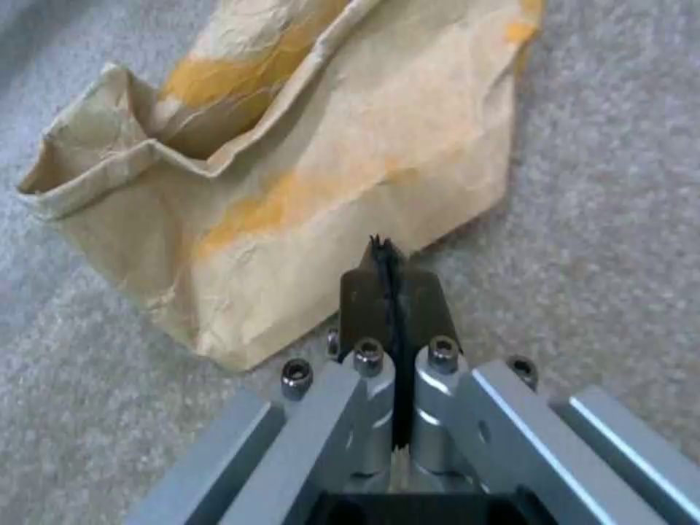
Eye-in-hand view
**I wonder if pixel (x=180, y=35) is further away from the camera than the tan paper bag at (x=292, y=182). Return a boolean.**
true

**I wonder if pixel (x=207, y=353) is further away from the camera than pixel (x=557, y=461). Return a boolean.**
true

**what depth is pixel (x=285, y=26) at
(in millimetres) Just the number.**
126

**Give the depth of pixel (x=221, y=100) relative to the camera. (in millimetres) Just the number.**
128

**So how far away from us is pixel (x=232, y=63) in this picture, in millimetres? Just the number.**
126

